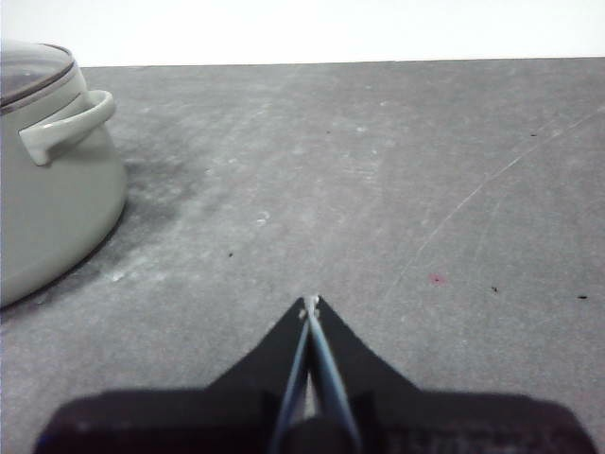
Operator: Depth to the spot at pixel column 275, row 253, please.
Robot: 338 mm.
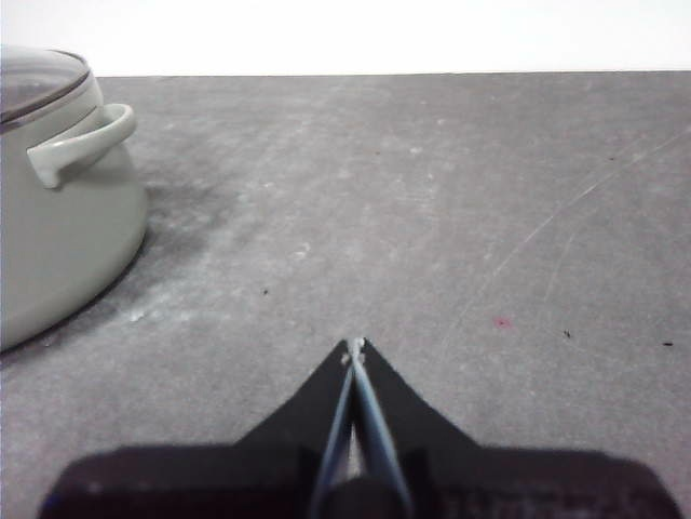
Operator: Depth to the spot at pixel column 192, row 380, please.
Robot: 281 mm.
